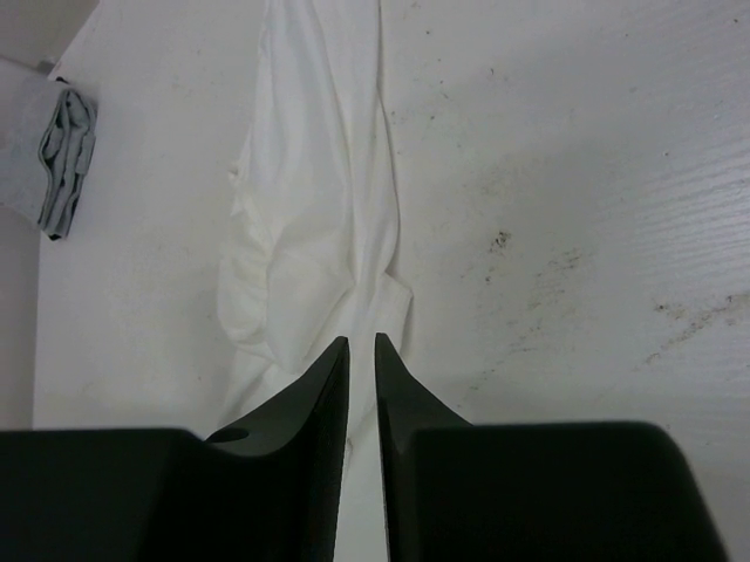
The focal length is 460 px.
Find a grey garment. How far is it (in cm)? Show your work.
Location: (45, 157)
Edges: (28, 219), (64, 83)
Apparent size = sqrt((64 - 28)^2 + (219 - 83)^2) = 141 px
True size: about 17.1 cm
Depth = focal length * true size / apparent size = 460 * 17.1 / 141 = 55.8 cm
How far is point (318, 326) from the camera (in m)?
0.273
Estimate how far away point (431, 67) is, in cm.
23.4
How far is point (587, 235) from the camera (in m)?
0.180
